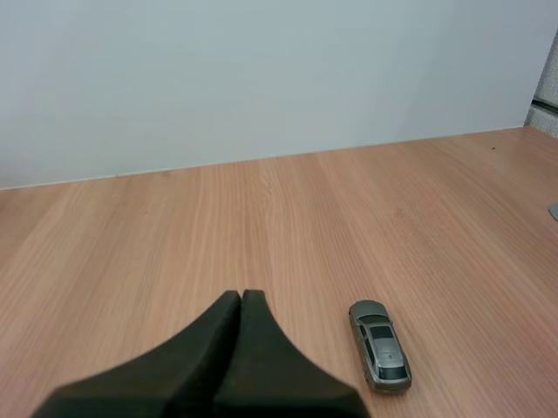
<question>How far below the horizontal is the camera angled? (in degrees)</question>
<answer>35</answer>
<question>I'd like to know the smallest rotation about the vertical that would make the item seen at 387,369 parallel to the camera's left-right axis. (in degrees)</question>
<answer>86</answer>
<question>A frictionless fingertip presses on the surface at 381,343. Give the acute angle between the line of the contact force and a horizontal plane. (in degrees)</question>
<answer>83</answer>
